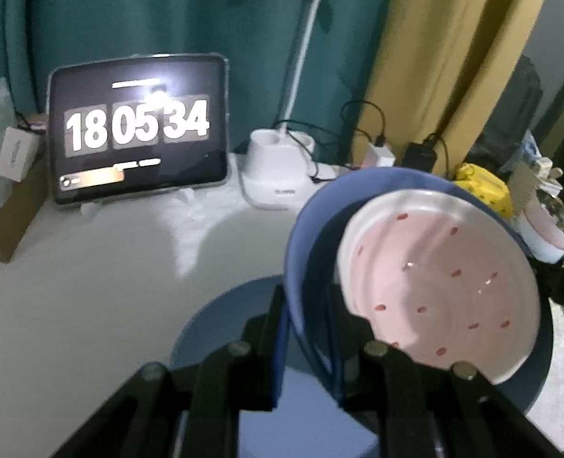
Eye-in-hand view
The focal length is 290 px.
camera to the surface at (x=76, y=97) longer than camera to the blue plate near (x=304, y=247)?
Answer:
yes
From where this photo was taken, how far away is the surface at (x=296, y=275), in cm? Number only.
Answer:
12
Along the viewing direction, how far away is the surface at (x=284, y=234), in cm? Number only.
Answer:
35
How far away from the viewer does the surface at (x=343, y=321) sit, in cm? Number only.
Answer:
9
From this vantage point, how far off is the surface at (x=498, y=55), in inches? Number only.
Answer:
11
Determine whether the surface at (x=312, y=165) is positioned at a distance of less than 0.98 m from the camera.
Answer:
yes
